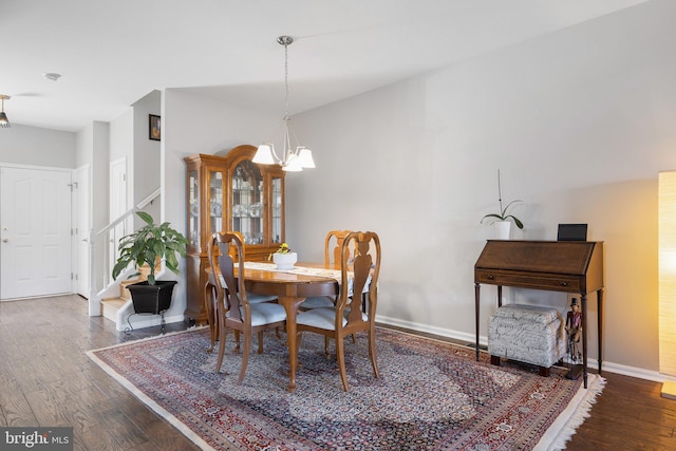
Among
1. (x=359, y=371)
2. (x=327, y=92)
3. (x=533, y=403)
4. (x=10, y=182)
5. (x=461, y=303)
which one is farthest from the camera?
(x=10, y=182)

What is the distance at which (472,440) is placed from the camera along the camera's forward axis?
2.00 m

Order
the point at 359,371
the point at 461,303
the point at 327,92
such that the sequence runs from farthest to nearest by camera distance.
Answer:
the point at 327,92 → the point at 461,303 → the point at 359,371

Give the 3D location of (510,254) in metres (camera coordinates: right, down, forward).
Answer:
(1.30, 0.21, 3.05)

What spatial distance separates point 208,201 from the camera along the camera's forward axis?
4.39 m

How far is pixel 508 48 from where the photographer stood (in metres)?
3.48

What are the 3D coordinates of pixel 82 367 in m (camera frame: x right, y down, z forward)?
(-1.95, 1.08, 3.09)

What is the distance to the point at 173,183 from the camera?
4473 millimetres

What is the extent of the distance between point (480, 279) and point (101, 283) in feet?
17.0

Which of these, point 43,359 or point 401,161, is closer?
point 43,359

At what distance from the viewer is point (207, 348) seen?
3494mm

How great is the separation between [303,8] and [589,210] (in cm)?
257

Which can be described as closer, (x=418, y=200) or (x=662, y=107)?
(x=662, y=107)

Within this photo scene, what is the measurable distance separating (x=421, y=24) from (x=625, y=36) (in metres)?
1.44

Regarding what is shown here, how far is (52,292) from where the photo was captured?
622cm

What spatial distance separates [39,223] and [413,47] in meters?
6.00

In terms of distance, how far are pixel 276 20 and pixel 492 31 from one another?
1677 millimetres

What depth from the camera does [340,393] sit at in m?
2.56

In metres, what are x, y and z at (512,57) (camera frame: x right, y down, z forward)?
(1.50, -1.44, 3.47)

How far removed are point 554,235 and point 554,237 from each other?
0.02 m

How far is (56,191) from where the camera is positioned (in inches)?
248

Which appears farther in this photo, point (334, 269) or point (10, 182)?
point (10, 182)

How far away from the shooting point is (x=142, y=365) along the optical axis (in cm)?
308
